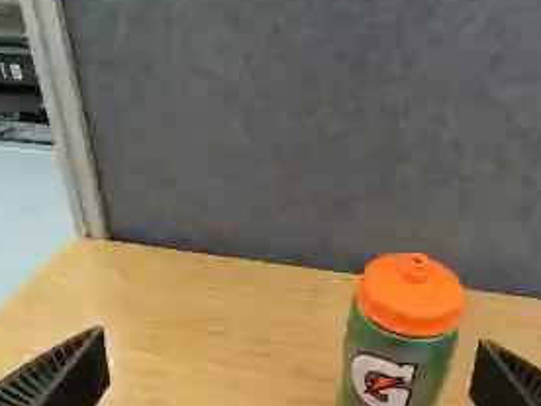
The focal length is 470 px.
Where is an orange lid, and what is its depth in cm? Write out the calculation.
Position in the image: (412, 295)
Opposite edges: (355, 295), (463, 295)
Apparent span = 463 - 355 = 108 px
Actual span: about 6.9 cm
Distance = focal length * actual span / apparent span = 470 * 6.9 / 108 = 30.0 cm
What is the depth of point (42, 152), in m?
2.70
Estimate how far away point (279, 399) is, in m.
0.47
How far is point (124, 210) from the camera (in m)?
0.70
